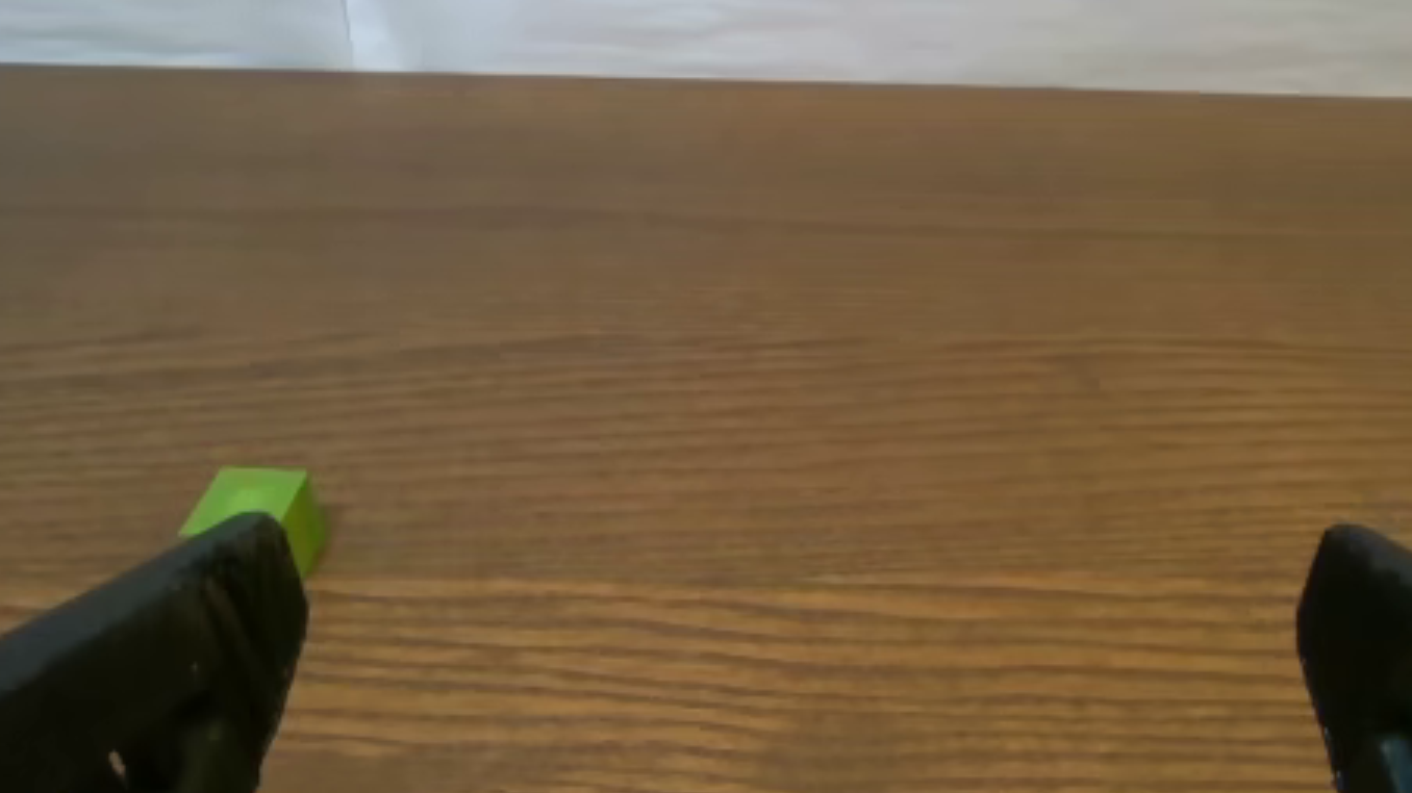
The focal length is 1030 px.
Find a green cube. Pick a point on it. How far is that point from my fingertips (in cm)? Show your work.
Where the fingertips would meet: at (797, 578), depth ~ 9.9 cm
Green cube: at (248, 488), depth ~ 30.4 cm
Forward = object depth - fingertip depth = 30.4 - 9.9 = 20.5 cm
Right of the fingertips ~ -16.4 cm
Down from the fingertips ~ 3.7 cm
Straight-line distance = sqrt(forward**2 + right**2 + down**2) = sqrt(20.5**2 + (-16.4)**2 + 3.7**2) = 26.5 cm
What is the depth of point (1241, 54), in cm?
65.1
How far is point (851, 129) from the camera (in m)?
0.59
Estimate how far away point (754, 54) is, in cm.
63.7
